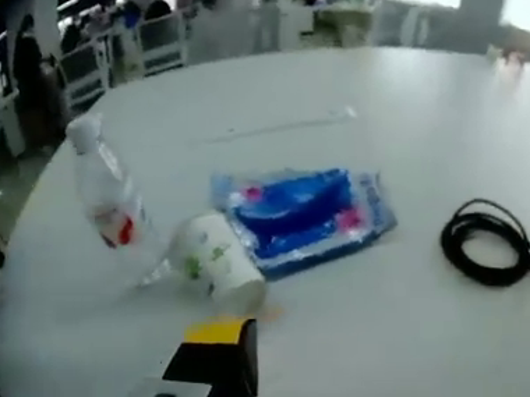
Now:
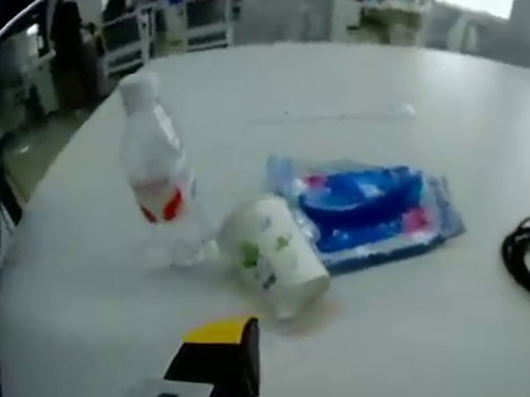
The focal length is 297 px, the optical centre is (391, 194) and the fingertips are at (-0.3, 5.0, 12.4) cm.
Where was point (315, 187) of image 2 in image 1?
[253, 198]
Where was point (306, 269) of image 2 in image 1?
[238, 275]
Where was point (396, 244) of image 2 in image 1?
[330, 244]
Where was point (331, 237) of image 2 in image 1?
[269, 244]
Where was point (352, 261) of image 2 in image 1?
[287, 264]
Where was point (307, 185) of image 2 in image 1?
[245, 198]
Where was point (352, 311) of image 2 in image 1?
[296, 313]
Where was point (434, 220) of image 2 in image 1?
[367, 218]
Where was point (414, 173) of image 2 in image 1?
[343, 174]
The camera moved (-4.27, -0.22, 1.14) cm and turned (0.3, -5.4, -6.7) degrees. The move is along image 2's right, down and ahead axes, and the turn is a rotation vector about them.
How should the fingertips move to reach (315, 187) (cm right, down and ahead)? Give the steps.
Same point in image 1: (253, 198)
Lens distortion: too large to triangulate
Estimated depth ≈ 28.7 cm
Right of the camera ≈ -7.5 cm
Down from the camera ≈ -0.7 cm
Offset = (right, down, depth) − fingertips = (-7.5, -0.7, 28.7) − (-0.3, 5.0, 12.4) = (-7.2, -5.7, 16.3) cm
Is that point where the fingertips would close? no
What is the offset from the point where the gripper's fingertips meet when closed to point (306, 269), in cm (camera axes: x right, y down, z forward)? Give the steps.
Same point in image 1: (238, 275)
Lens distortion: too large to triangulate
Estimated depth ≈ 19.9 cm
Right of the camera ≈ -6.0 cm
Down from the camera ≈ 5.3 cm
Offset = (right, down, depth) − fingertips = (-6.0, 5.3, 19.9) − (-0.3, 5.0, 12.4) = (-5.7, 0.3, 7.5) cm
Is that point where the fingertips would close? no
